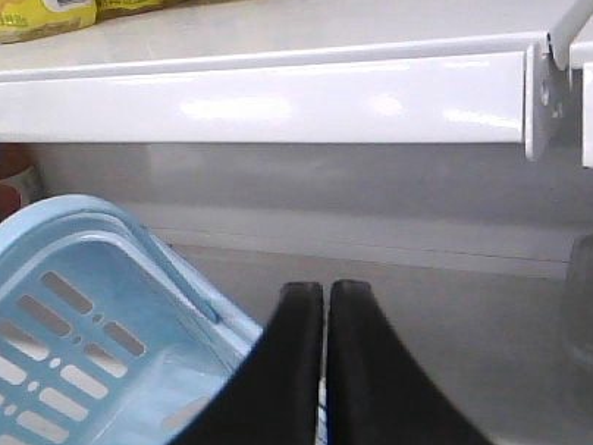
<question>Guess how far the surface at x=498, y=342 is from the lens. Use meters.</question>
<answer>Roughly 0.583 meters</answer>
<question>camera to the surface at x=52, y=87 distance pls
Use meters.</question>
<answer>Roughly 0.324 meters</answer>
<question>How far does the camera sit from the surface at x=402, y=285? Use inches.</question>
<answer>Roughly 27.1 inches</answer>
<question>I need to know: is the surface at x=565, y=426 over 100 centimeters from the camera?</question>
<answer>Nope</answer>
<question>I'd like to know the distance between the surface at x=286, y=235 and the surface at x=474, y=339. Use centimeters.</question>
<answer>Roughly 25.6 centimeters</answer>
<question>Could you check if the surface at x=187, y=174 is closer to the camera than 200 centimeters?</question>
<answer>Yep</answer>
